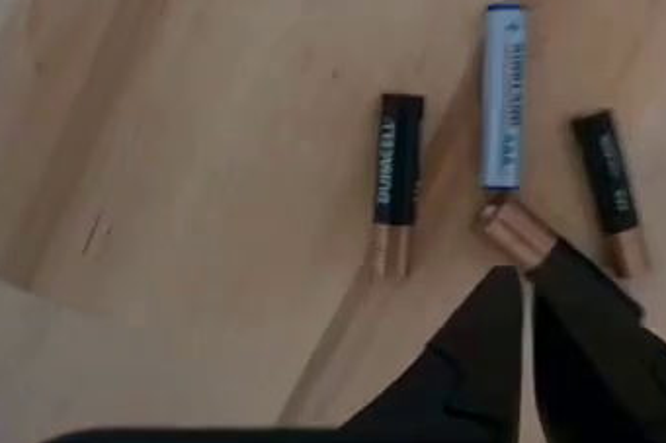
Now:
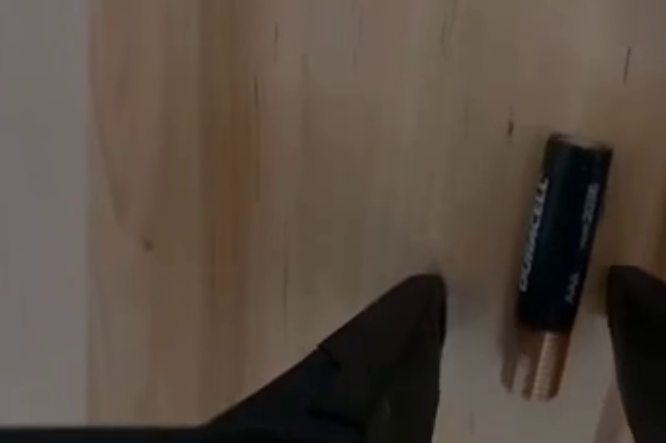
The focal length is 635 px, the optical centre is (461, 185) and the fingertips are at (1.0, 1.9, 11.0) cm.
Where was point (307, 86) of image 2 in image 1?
[205, 9]
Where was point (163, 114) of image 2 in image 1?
out of view
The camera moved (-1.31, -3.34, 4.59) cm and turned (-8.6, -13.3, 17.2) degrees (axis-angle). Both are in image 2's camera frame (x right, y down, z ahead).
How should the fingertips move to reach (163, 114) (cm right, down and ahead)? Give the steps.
Same point in image 1: out of view, so can't triangulate
Depth by eye ≈ 9.7 cm
Right of the camera = (x - centre x) · depth / focal length = (163 - 461) · 9.7 / 635 = -4.6 cm
Down from the camera = (y - centre y) · depth / focal length = (114 - 185) · 9.7 / 635 = -1.1 cm
Offset = (right, down, depth) - fingertips = (-4.6, -1.1, 9.7) - (1.0, 1.9, 11.0) = (-5.6, -3.0, -1.3) cm
If I closed now, would that point be between the fingertips? no
